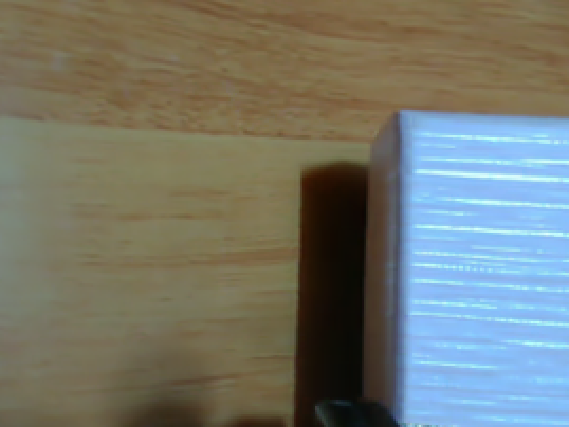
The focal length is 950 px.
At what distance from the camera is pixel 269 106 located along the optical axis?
265 millimetres

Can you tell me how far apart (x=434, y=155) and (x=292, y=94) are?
0.261 feet

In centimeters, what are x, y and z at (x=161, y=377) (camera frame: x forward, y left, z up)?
(24.2, 3.1, -4.2)

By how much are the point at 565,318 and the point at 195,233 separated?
96 mm

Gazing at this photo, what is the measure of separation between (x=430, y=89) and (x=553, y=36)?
0.173 ft

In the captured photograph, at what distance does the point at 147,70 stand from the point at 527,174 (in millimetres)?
102

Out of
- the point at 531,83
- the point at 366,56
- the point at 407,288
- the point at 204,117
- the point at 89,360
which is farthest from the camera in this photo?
the point at 531,83

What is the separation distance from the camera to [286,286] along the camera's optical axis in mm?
262

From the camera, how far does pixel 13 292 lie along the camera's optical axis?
0.226 metres

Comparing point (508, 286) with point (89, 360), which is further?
point (89, 360)

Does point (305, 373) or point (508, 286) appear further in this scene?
point (305, 373)

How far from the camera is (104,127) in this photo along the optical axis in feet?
0.792

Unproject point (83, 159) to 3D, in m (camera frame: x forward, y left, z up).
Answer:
(0.238, 0.051, 0.014)

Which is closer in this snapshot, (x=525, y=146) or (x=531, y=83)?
(x=525, y=146)

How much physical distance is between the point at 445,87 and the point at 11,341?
0.492 ft

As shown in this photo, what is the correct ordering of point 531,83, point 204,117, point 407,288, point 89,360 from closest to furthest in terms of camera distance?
point 407,288 → point 89,360 → point 204,117 → point 531,83

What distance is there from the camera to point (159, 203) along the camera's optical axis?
24.6cm

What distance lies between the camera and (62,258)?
0.763ft

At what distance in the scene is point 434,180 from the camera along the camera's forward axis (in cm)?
19.8

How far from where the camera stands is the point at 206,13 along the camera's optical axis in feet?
0.849

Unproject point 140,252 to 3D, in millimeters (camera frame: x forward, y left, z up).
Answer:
(243, 37, -10)

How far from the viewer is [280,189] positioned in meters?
0.264

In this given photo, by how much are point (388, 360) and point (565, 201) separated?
0.158 feet
